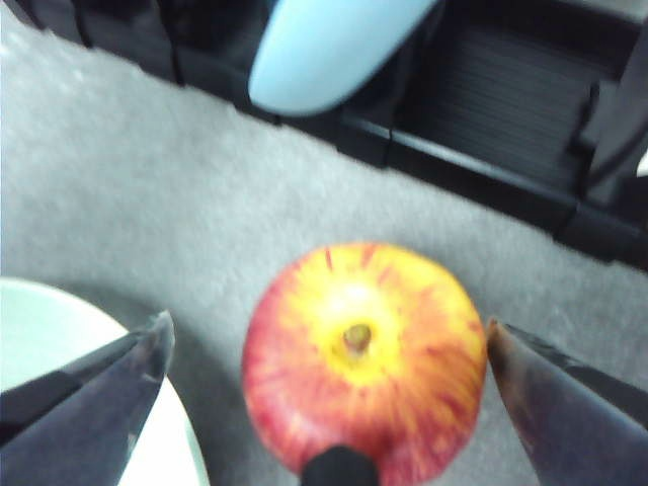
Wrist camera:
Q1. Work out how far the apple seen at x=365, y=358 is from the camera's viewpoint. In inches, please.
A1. around 4.4 inches

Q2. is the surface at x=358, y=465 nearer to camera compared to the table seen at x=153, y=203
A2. yes

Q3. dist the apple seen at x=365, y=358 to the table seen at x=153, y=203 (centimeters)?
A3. around 13.5 centimeters

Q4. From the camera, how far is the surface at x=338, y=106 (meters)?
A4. around 0.191 meters

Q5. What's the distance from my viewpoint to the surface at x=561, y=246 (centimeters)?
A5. around 18.9 centimeters

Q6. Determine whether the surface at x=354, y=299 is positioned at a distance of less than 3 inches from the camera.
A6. no

